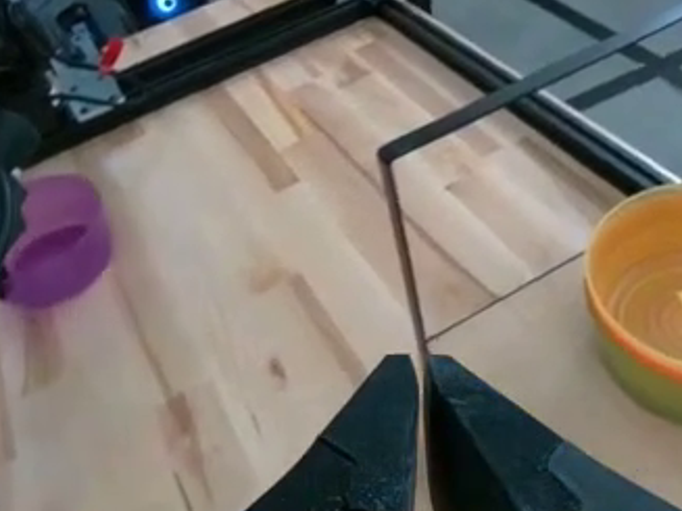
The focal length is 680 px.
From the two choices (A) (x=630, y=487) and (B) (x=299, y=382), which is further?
(B) (x=299, y=382)

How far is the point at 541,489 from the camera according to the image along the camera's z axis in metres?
0.06

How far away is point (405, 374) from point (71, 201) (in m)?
0.53

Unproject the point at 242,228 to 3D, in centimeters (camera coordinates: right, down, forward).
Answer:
(-7.8, -2.1, 55.0)

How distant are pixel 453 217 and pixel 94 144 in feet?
1.25

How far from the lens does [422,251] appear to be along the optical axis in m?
0.49

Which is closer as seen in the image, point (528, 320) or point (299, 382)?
point (528, 320)

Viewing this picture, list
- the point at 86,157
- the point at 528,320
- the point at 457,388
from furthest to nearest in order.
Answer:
the point at 86,157 → the point at 528,320 → the point at 457,388

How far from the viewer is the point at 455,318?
17.41 inches

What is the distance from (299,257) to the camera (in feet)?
1.68

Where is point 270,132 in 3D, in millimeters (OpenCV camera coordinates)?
(-65, -113, 639)

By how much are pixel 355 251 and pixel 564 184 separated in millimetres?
165

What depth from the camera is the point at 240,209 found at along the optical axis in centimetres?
56.8

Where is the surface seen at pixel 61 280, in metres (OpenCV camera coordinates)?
(-0.215, 0.020, 0.530)

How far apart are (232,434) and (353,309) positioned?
11.7 centimetres

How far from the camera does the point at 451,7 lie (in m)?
2.53

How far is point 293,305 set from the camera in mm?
479

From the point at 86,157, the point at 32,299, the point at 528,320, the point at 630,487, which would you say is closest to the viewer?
the point at 630,487

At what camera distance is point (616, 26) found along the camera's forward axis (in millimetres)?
2204

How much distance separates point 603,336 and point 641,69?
194.2 cm

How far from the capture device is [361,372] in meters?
0.43

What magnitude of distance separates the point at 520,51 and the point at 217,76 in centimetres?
174.2

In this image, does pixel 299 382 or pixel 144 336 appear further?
pixel 144 336
